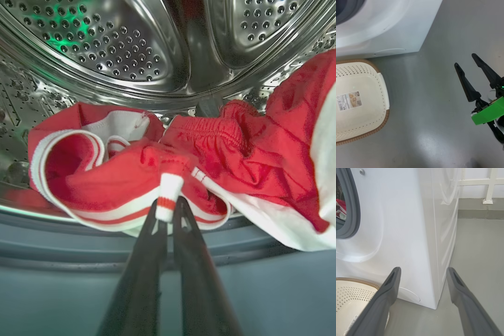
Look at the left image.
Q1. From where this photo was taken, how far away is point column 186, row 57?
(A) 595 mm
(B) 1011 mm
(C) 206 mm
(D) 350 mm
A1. (D) 350 mm

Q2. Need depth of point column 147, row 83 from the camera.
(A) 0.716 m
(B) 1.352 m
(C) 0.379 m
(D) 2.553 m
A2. (C) 0.379 m

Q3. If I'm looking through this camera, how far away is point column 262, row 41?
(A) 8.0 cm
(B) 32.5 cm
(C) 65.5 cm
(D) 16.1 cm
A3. (B) 32.5 cm

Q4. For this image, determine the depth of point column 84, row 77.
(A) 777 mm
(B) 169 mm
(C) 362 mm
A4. (C) 362 mm

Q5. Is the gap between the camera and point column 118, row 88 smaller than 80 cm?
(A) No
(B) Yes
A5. (B) Yes

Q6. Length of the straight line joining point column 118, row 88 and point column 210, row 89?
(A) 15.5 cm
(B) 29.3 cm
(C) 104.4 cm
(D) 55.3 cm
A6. (A) 15.5 cm

